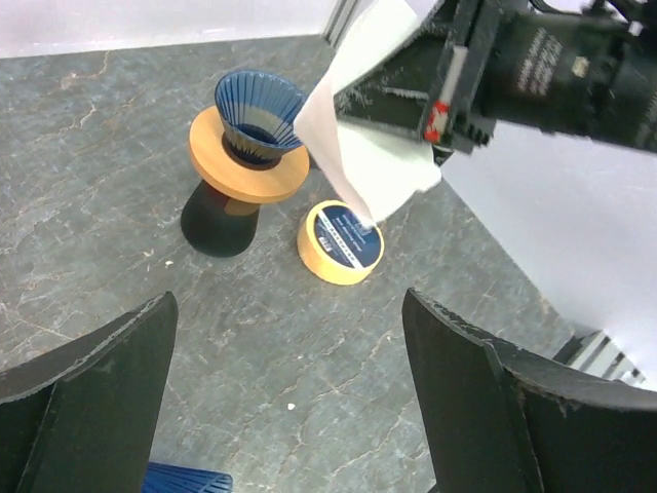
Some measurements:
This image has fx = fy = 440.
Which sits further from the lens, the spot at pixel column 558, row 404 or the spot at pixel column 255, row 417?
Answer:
spot at pixel column 255, row 417
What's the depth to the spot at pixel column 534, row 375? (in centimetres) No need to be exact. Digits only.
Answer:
8
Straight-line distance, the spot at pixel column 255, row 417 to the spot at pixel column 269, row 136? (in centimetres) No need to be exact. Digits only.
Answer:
28
